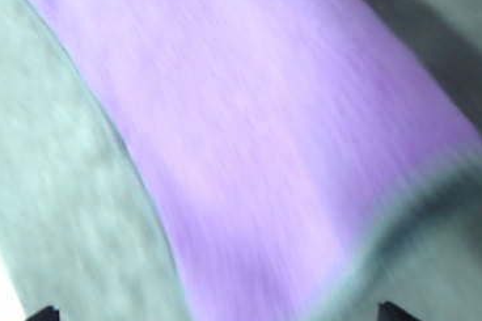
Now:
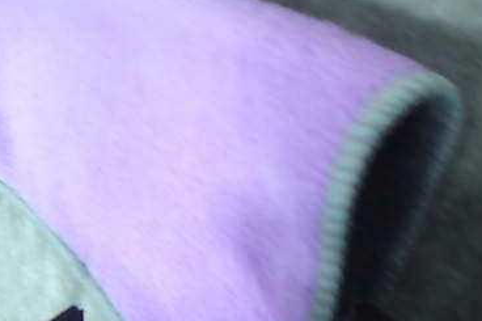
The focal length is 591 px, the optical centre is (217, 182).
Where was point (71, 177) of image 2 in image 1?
[120, 52]
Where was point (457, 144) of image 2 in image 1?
out of view
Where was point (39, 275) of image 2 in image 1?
[72, 119]
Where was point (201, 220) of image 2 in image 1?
[242, 155]
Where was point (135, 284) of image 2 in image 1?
[170, 179]
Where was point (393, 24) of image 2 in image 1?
[467, 64]
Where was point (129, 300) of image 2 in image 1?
[162, 190]
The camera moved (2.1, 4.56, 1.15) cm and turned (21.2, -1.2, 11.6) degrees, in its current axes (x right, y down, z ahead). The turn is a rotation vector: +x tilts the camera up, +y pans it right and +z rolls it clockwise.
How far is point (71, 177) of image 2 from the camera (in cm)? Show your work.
Match in image 1: (120, 52)
Lens distortion: small
Corrected for the turn = (120, 52) rotated by (-21.2, 1.2, -11.6) degrees = (132, 293)
Parallax in y = 293 - 177 = 116 px
Pixels from centre = 293 - 182 = 111 px
Depth = (focal length * move down - pixels from centre * move ahead) / parallax = (591 * 4.56 - 111 * 1.15) / 116 = (2694.96 - 127.65) / 116 = 2567.31 / 116 = 22.1 cm
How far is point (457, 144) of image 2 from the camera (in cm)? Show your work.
Match in image 1: out of view, so can't triangulate
Depth by eye: about 11.4 cm
